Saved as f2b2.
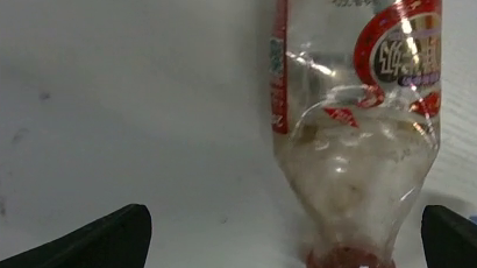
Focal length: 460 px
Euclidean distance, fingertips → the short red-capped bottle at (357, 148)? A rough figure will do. ~4 cm.
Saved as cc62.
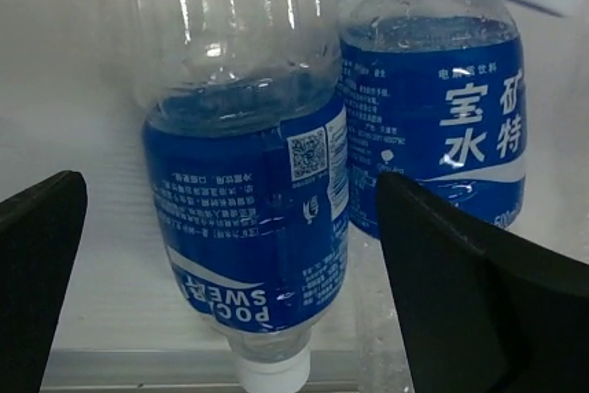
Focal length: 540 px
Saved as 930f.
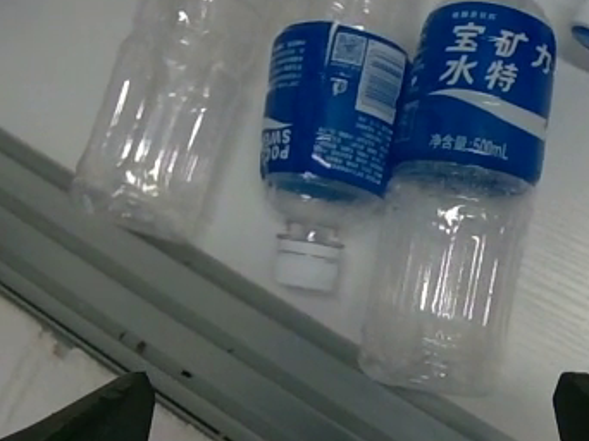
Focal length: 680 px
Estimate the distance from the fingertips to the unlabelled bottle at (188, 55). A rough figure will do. ~25 cm.
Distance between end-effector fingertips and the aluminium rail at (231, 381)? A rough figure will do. ~22 cm.
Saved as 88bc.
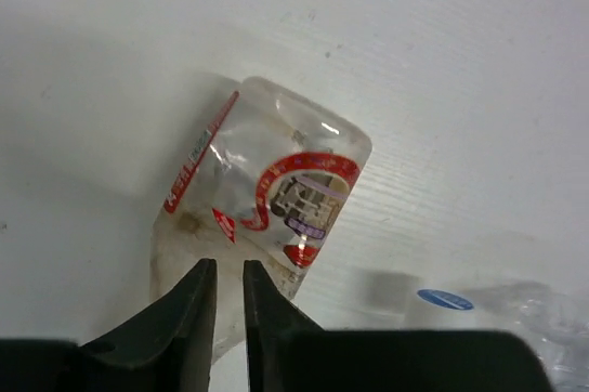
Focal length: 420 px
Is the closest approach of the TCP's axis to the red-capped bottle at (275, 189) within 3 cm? Yes.
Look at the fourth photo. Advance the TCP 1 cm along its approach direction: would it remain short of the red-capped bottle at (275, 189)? Yes.
